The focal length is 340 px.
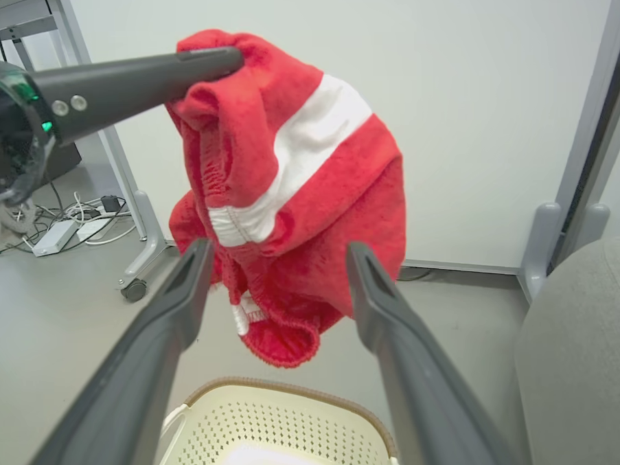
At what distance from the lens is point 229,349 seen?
0.724 m

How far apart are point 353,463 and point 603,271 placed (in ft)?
1.336

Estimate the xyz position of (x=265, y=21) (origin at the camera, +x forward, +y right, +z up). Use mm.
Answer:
(596, -81, 383)

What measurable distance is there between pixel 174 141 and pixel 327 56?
403 millimetres

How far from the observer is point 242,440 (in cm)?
53.5

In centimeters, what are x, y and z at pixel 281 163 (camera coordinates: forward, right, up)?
(14.0, -1.2, 2.9)

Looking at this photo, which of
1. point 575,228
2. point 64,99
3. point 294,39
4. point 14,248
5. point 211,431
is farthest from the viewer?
point 14,248

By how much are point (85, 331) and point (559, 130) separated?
3.602 ft

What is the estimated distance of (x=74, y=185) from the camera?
1.597 meters

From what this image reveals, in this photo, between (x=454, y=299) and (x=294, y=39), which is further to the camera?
(x=454, y=299)

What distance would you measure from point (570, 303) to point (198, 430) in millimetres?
512

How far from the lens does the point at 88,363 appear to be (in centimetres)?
70.8

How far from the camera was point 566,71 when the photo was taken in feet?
1.780

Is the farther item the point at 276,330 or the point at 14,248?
the point at 14,248

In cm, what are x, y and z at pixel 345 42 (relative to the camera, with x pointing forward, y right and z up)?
(58.7, 6.2, 33.3)

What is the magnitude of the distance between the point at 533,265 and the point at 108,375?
850mm

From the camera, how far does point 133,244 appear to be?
1107 mm

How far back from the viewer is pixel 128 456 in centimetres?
5.1

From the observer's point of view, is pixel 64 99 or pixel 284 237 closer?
pixel 64 99

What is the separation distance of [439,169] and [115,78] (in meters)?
0.656

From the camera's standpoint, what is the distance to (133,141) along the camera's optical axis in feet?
2.642

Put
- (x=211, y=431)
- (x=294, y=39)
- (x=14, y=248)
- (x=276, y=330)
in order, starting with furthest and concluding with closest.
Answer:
(x=14, y=248), (x=294, y=39), (x=211, y=431), (x=276, y=330)

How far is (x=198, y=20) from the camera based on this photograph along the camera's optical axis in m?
0.616
